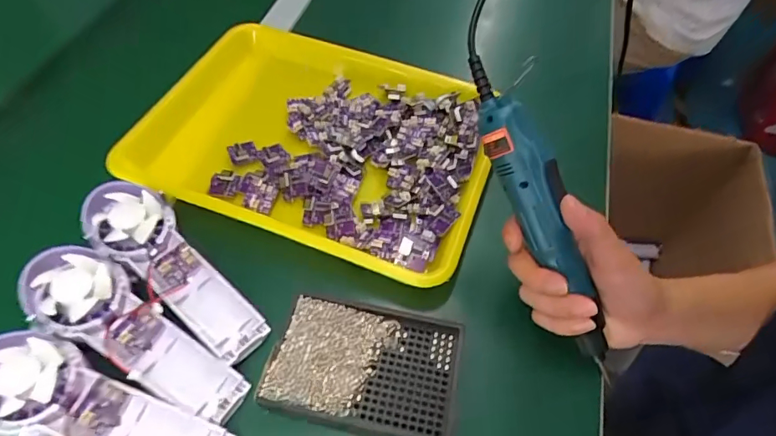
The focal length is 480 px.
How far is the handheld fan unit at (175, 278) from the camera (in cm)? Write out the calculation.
Edges: (91, 190), (262, 342)
True size parallel to the image plane ≈ 18.3 cm
Size in the image = √((262 - 91)² + (342 - 190)²) = 229 px
Depth = focal length × true size / size in the image = 480 × 18.3 / 229 = 38.4 cm
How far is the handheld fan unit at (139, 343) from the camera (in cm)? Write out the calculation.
Edges: (26, 264), (244, 397)
True size parallel to the image plane ≈ 19.0 cm
Size in the image = √((244 - 26)² + (397 - 264)²) = 255 px
Depth = focal length × true size / size in the image = 480 × 19.0 / 255 = 35.8 cm
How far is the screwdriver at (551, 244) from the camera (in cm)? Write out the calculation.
Edges: (493, 97), (607, 348)
True size parallel to the image plane ≈ 19.8 cm
Size in the image = √((607 - 493)² + (348 - 97)²) = 276 px
Depth = focal length × true size / size in the image = 480 × 19.8 / 276 = 34.4 cm
